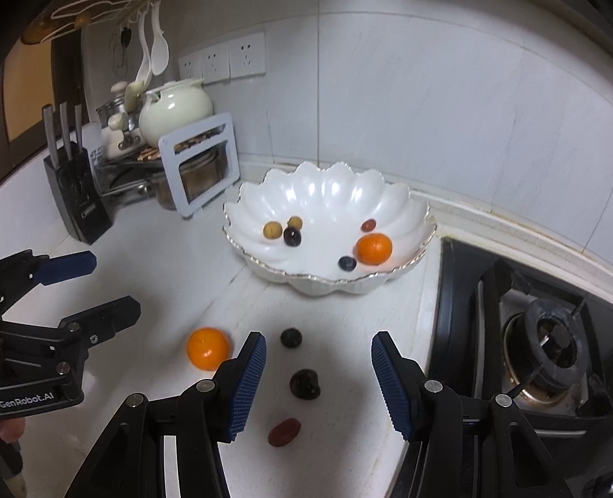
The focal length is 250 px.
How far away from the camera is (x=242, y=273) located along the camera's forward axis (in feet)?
1.097

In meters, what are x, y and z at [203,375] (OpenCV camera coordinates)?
(-0.108, 0.127, 0.220)

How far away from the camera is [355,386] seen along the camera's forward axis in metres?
0.210

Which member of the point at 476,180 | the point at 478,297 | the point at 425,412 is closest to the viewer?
the point at 425,412

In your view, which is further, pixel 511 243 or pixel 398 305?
pixel 511 243

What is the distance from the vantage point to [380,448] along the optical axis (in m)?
0.160

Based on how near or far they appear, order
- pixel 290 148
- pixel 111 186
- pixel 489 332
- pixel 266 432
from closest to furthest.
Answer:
pixel 266 432, pixel 489 332, pixel 290 148, pixel 111 186

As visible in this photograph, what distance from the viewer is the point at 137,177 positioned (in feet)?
1.714

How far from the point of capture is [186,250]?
379 mm

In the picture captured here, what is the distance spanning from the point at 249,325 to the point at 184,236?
9.11 inches

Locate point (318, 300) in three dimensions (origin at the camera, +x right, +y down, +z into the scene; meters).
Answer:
(0.014, 0.061, 0.294)

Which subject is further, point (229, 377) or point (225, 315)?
point (225, 315)

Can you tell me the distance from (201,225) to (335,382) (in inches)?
13.79

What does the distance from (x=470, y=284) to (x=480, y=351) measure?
114mm

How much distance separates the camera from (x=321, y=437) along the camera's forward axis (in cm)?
17.4

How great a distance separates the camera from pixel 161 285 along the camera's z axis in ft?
1.053

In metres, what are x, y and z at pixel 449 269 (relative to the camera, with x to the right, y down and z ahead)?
(0.205, 0.027, 0.321)

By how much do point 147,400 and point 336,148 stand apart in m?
0.466

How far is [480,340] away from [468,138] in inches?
12.09

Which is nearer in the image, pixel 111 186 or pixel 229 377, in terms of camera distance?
pixel 229 377

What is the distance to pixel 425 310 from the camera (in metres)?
0.275

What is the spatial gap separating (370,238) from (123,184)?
61.9 centimetres

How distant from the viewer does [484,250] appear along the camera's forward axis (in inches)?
13.74
